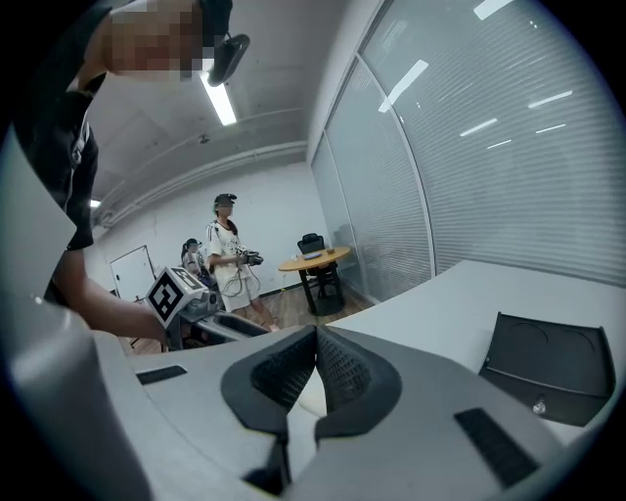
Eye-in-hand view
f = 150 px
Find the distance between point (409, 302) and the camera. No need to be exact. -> 45cm.
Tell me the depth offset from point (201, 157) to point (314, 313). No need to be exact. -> -42cm.
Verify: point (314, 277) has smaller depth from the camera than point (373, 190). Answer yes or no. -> No.
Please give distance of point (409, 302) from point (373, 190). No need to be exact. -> 114cm.
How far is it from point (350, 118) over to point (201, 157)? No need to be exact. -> 336cm.
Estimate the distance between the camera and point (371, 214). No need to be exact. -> 143cm.
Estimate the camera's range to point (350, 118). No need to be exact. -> 116cm.
